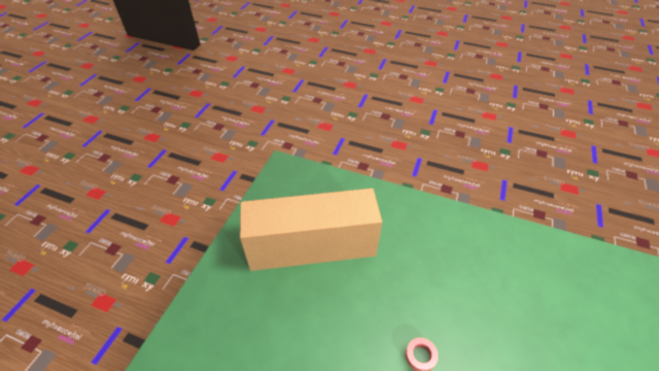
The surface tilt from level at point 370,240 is 90°.
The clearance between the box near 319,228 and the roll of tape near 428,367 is 179 millimeters.
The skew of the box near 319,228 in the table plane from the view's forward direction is 82°.
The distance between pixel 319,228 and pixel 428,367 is 290 millimeters.
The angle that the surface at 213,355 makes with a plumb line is 90°.
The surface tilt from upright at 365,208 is 90°.
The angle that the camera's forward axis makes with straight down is 41°.
